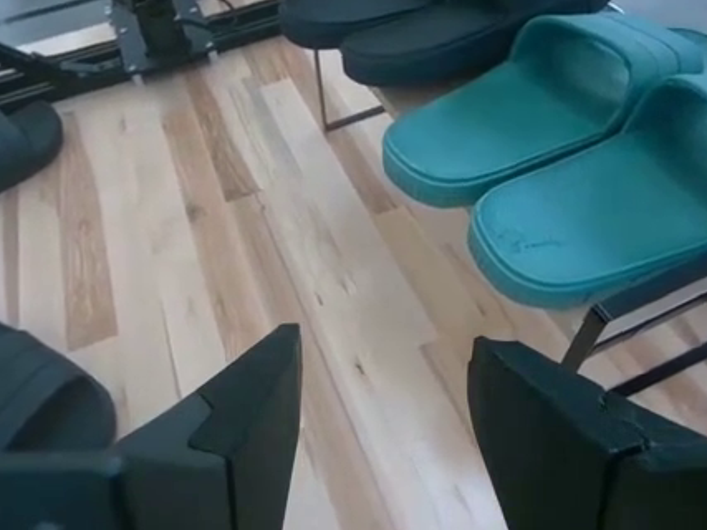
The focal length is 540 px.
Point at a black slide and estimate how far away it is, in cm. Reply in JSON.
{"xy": [2, 146], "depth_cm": 60.6}
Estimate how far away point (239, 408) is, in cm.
6.9
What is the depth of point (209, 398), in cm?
7.2
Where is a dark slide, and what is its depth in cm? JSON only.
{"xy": [451, 40], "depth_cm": 41.5}
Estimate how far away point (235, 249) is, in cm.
53.9
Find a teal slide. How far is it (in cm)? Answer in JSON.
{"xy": [553, 100], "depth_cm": 36.7}
